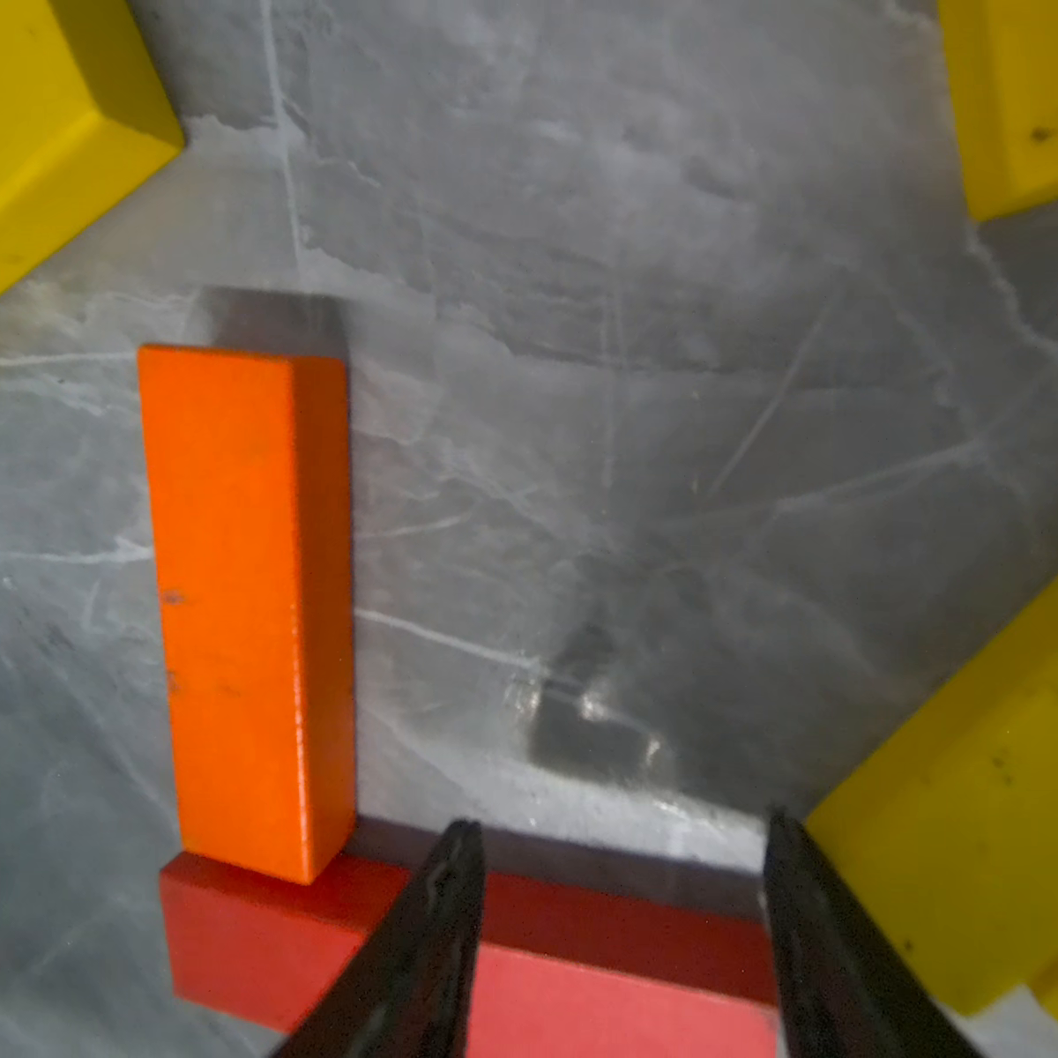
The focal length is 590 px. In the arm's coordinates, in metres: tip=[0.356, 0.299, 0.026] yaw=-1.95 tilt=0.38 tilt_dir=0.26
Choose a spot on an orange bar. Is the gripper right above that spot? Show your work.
Orange bar: pixel (247, 420)
Going straight down, the gripper lands at: (621, 803)
Gap right in the picture ≈ -0.058 m
Gap up in the picture ≈ 0.064 m
Picture right, in the arm's axes = (cos(yaw), sin(yaw)) = (cos(-1.95), sin(-1.95)) = (-0.370, -0.929)
Picture up, in the arm's axes = (-sin(yaw), cos(yaw)) = (0.929, -0.370)
Move = gap right × picture right + gap up × picture up = -0.058 × (-0.370, -0.929) + 0.064 × (0.929, -0.370) = (0.081, 0.030) m
Goal = tip + move = (0.356, 0.299) + (0.081, 0.030) = (0.437, 0.329) m
Length of the move = √(0.081² + 0.030²) = 0.086 m
Lined up (within 0.02 m)? 0.086 ≥ 0.02, so no
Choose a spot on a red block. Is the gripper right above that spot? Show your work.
Red block: pixel (606, 975)
Going straight down, the gripper lands at: (621, 803)
Gap right in the picture ≈ -0.001 m
Gap up in the picture ≈ -0.022 m
Picture right, in the arm's axes = (cos(yaw), sin(yaw)) = (cos(-1.95), sin(-1.95)) = (-0.370, -0.929)
Picture up, in the arm's axes = (-sin(yaw), cos(yaw)) = (0.929, -0.370)
Move = gap right × picture right + gap up × picture up = -0.001 × (-0.370, -0.929) + (-0.022) × (0.929, -0.370) = (-0.020, 0.009) m
Goal = tip + move = (0.356, 0.299) + (-0.020, 0.009) = (0.336, 0.308) m
Length of the move = √((-0.020)² + 0.009²) = 0.022 m
Lined up (within 0.02 m)? 0.022 ≥ 0.02, so no
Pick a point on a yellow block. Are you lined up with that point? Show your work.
Yellow block: pixel (0, 122)
Going straight down, the gripper lands at: (621, 803)
Gap right in the picture ≈ -0.095 m
Gap up in the picture ≈ 0.107 m
Picture right, in the arm's axes = (cos(yaw), sin(yaw)) = (cos(-1.95), sin(-1.95)) = (-0.370, -0.929)
Picture up, in the arm's axes = (-sin(yaw), cos(yaw)) = (0.929, -0.370)
Move = gap right × picture right + gap up × picture up = -0.095 × (-0.370, -0.929) + 0.107 × (0.929, -0.370) = (0.135, 0.049) m
Goal = tip + move = (0.356, 0.299) + (0.135, 0.049) = (0.491, 0.348) m
Length of the move = √(0.135² + 0.049²) = 0.144 m
Lined up (within 0.02 m)? 0.144 ≥ 0.02, so no
